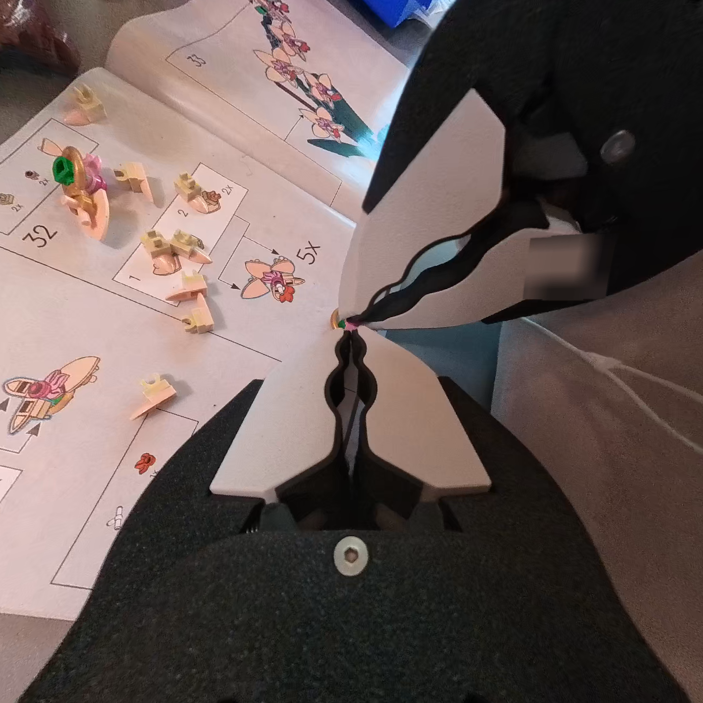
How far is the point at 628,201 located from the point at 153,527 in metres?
0.132

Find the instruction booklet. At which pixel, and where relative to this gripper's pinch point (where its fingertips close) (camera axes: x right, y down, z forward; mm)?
(243, 179), offset (-57, -82, 12)

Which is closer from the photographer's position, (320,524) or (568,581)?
(568,581)

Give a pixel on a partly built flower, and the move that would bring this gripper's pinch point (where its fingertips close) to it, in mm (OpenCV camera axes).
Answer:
[81, 189], offset (-102, -52, -33)

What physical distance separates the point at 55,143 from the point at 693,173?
213 millimetres

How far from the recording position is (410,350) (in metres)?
0.173

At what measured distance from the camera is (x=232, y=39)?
180 mm

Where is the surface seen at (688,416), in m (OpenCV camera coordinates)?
(0.127, 0.024, 0.111)

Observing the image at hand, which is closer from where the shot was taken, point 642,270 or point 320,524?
point 642,270

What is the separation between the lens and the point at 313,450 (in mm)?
73

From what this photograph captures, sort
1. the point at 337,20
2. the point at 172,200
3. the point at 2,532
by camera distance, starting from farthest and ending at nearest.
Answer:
the point at 337,20, the point at 172,200, the point at 2,532

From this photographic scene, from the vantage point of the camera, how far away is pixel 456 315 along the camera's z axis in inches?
4.69

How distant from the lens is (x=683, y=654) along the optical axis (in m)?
0.097

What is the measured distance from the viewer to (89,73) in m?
0.135

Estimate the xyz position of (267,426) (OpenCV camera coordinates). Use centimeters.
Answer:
(-2.3, 2.0, 8.0)

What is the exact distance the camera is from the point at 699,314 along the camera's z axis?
0.117m

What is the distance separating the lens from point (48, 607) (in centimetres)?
8.6

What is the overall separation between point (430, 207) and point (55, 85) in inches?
6.87

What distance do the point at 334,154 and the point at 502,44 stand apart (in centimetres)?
14.8
